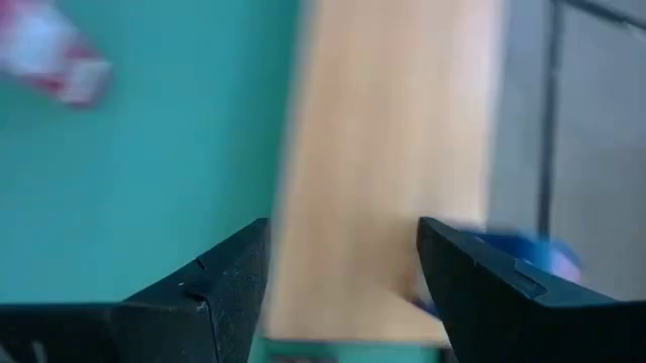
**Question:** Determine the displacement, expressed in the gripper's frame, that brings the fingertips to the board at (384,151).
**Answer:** Right 44 mm, then down 24 mm, then forward 199 mm

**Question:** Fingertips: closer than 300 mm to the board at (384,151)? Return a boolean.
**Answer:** True

